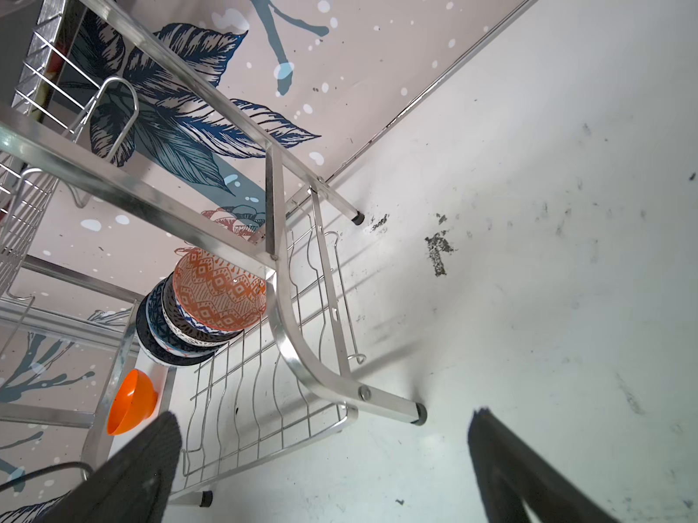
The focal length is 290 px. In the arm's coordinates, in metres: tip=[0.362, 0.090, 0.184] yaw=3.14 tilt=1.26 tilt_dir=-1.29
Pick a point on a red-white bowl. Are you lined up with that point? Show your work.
Red-white bowl: at (219, 290)
Spot straight below the gripper: (492, 467)
Gap right in the picture ~ -0.263 m
Gap up in the picture ~ 0.205 m
Picture right, in the arm's axes = (cos(yaw), sin(yaw)) = (cos(3.14), sin(3.14)) = (-1.000, 0.002)
Picture up, in the arm's axes = (-sin(yaw), cos(yaw)) = (-0.002, -1.000)
Move = gap right * picture right + gap up * picture up = -0.263 * (-1.000, 0.002) + 0.205 * (-0.002, -1.000) = (0.263, -0.206) m
New position = tip + move = (0.362, 0.090) + (0.263, -0.206) = (0.625, -0.116) m
Length of the move = sqrt(0.263**2 + (-0.206)**2) = 0.334 m
Lined up (within 0.02 m)? 0.334 >= 0.02, so no
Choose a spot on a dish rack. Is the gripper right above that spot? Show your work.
Dish rack: at (88, 179)
Spot straight below the gripper: (492, 467)
Gap right in the picture ~ -0.060 m
Gap up in the picture ~ 0.088 m
Picture right, in the arm's axes = (cos(yaw), sin(yaw)) = (cos(3.14), sin(3.14)) = (-1.000, 0.002)
Picture up, in the arm's axes = (-sin(yaw), cos(yaw)) = (-0.002, -1.000)
Move = gap right * picture right + gap up * picture up = -0.060 * (-1.000, 0.002) + 0.088 * (-0.002, -1.000) = (0.060, -0.088) m
New position = tip + move = (0.362, 0.090) + (0.060, -0.088) = (0.422, 0.002) m
Length of the move = sqrt(0.060**2 + (-0.088)**2) = 0.107 m
Lined up (within 0.02 m)? 0.107 >= 0.02, so no
